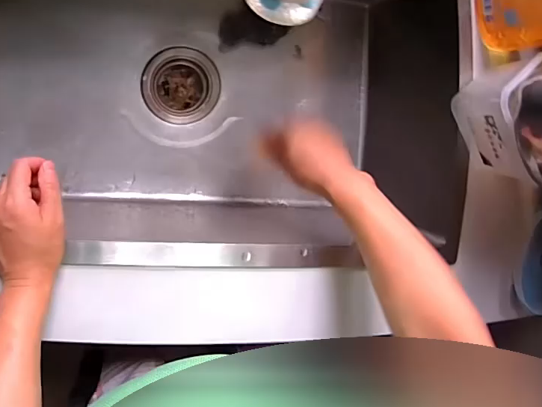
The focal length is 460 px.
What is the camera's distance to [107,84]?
0.592 metres

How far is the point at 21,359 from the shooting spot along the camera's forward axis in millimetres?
326

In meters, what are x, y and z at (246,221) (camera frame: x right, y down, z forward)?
(-0.032, 0.024, 0.605)

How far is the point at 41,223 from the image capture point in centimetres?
35.6

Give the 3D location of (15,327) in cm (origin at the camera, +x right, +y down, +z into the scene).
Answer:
(-21.0, 10.4, 33.1)

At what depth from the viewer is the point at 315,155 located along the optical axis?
0.472 metres

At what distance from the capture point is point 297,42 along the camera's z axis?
2.203 feet

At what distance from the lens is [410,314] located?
36.1cm

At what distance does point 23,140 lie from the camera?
0.558 metres

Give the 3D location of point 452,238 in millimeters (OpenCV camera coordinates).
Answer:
(231, 41, 548)

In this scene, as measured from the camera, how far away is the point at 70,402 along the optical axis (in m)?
0.478

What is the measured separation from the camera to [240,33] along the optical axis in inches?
25.16
